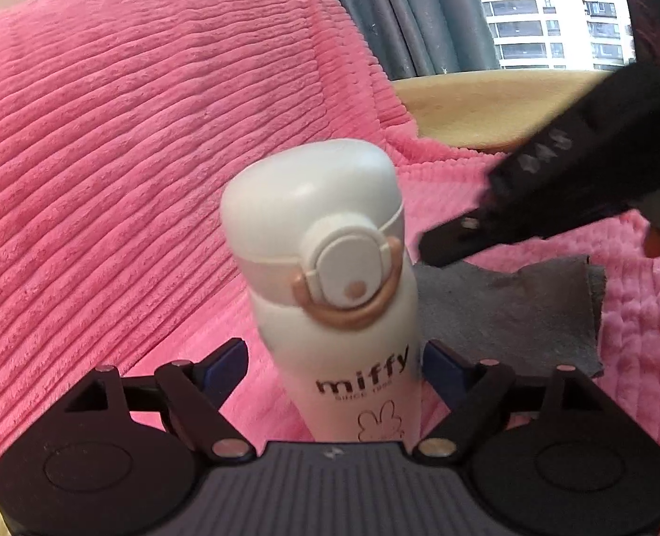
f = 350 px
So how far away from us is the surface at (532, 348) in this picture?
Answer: 183 millimetres
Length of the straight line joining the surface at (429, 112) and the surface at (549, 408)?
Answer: 536 millimetres
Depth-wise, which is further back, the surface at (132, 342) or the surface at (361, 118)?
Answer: the surface at (361, 118)
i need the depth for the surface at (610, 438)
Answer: 52 millimetres
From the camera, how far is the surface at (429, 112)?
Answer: 514 millimetres
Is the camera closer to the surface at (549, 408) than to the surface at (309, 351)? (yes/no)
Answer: yes
